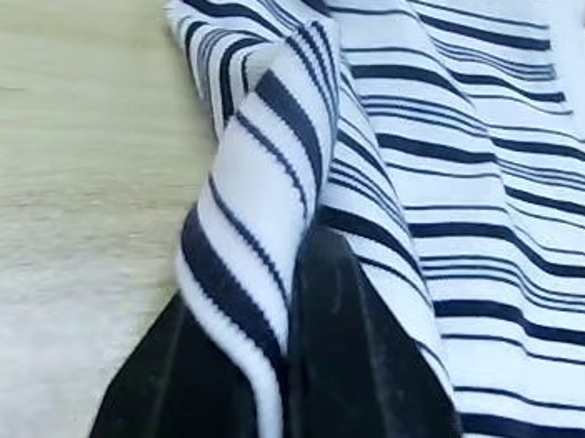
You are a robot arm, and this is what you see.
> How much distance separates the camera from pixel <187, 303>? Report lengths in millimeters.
70 millimeters
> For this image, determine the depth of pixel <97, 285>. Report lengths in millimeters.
85 millimeters
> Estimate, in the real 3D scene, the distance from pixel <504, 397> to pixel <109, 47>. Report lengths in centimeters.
10.9 centimeters
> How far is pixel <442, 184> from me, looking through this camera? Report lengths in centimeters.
11.5 centimeters
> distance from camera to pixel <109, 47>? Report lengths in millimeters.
111 millimeters
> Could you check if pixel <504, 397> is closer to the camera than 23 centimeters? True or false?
true
